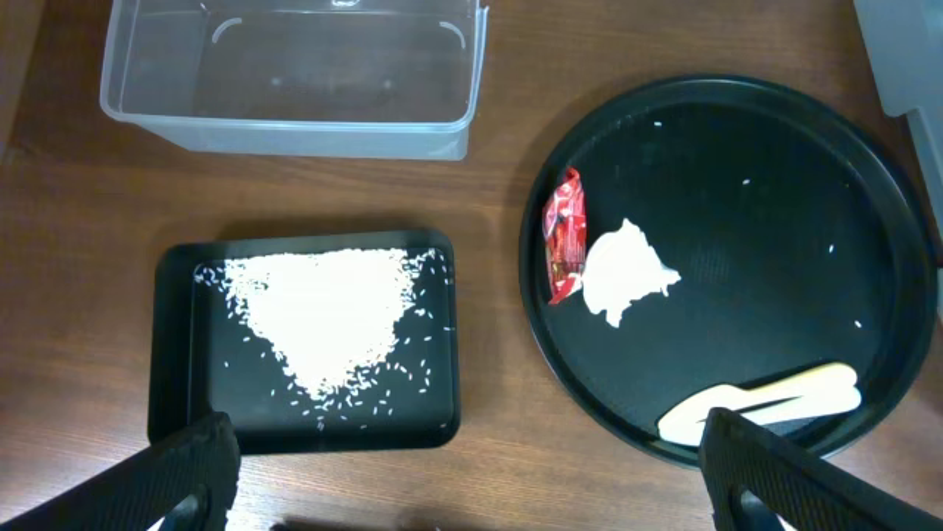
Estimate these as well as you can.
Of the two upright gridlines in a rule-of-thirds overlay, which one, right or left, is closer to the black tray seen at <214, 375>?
left
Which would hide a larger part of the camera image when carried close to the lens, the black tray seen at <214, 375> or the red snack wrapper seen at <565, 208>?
the black tray
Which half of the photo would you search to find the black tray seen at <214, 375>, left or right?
left
